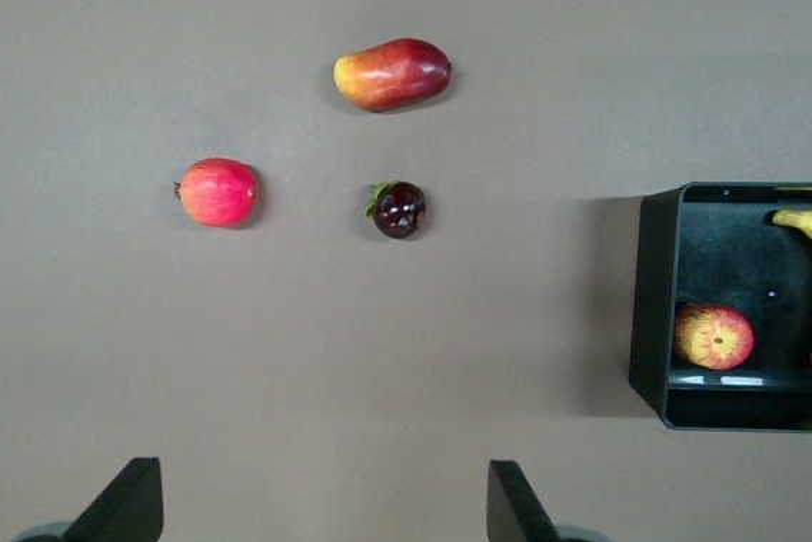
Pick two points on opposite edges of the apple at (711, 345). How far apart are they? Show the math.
Real size: about 6.5 cm
Opposite edges: (707, 368), (719, 307)
Size in the image = sqrt((719 - 707)^2 + (368 - 307)^2) = 62 px
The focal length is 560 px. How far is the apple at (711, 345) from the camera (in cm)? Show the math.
Distance = focal length * real size / size in the image = 560 * 6.5 / 62 = 58.7 cm
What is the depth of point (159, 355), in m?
0.674
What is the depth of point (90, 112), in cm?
64.2
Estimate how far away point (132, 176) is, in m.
0.649
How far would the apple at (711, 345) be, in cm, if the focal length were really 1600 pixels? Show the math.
Distance = focal length * real size / size in the image = 1600 * 6.5 / 62 = 167.7 cm
